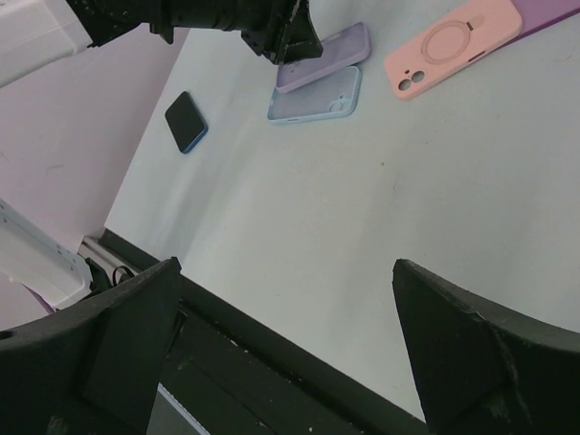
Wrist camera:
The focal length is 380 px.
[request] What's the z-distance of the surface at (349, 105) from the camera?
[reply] The camera is 51.5cm from the surface at (349, 105).
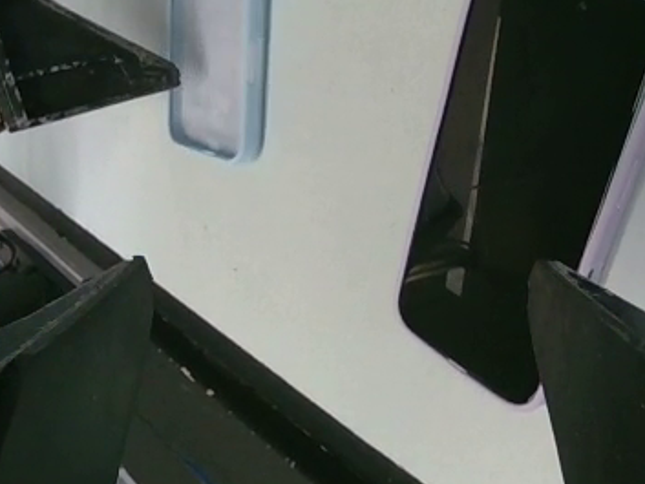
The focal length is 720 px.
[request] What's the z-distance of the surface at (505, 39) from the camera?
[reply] The camera is 23.2cm from the surface at (505, 39).
